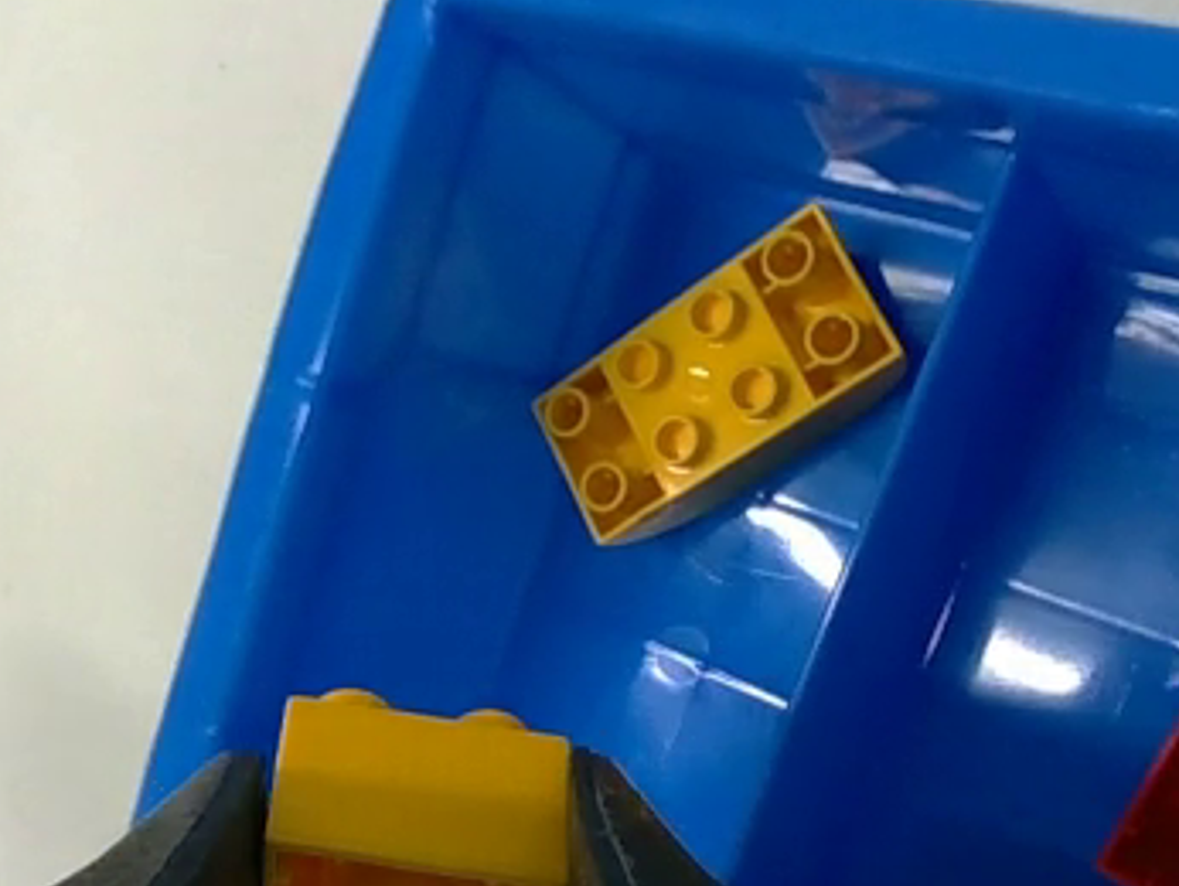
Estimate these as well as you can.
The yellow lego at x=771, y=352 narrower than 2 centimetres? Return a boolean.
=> False
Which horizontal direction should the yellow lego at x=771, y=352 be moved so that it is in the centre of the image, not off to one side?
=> left
